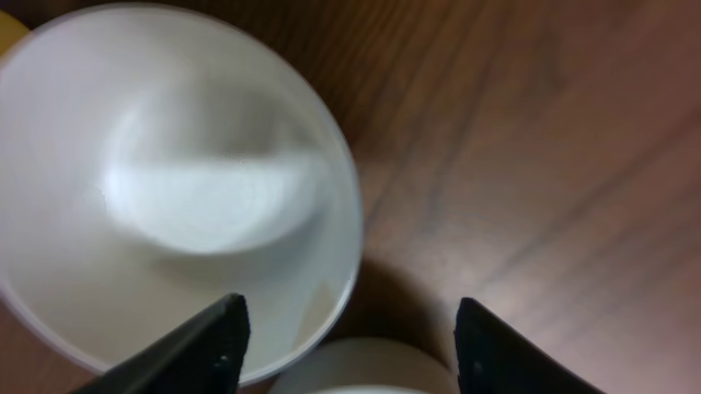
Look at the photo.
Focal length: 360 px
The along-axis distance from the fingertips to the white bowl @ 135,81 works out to 2.5 in.
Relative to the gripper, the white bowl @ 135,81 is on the left.
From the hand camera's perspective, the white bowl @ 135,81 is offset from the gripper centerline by 2.2 in up.
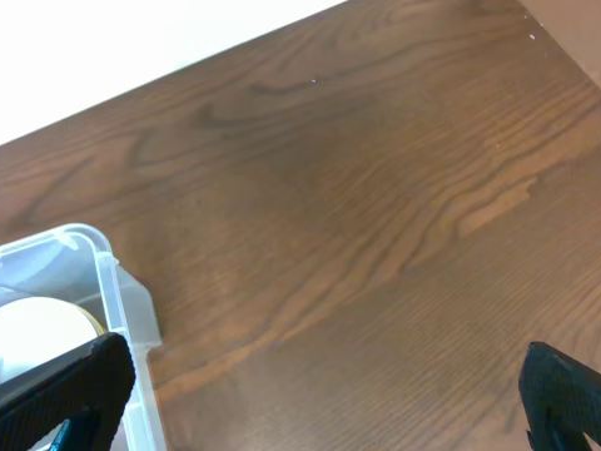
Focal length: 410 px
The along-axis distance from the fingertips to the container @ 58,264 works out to 7.8 in.
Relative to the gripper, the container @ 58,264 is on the left.
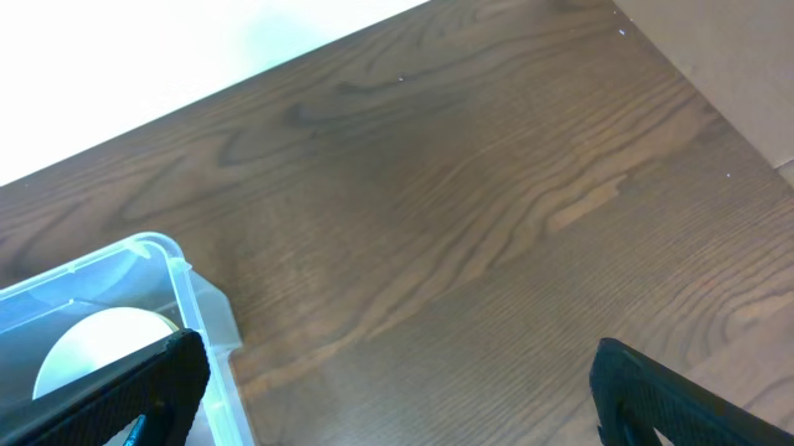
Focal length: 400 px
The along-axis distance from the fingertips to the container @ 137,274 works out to 8.1 in.
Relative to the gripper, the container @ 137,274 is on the left.
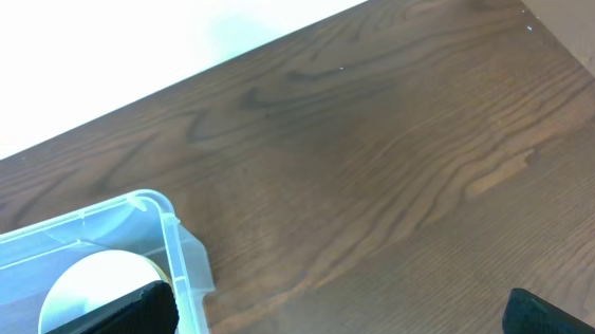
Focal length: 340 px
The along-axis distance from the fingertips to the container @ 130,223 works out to 8.1 in.
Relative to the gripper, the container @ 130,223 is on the left.
